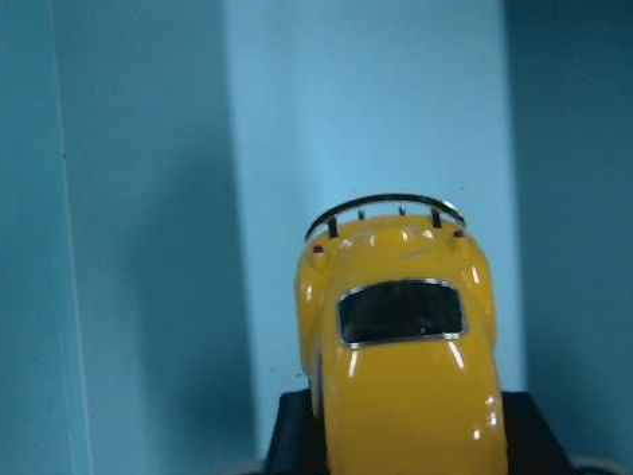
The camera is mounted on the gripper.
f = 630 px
the surface at (479, 463)–the surface at (520, 225) distance: 4.3 inches
car visible: Yes
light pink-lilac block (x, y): No light pink-lilac block visible
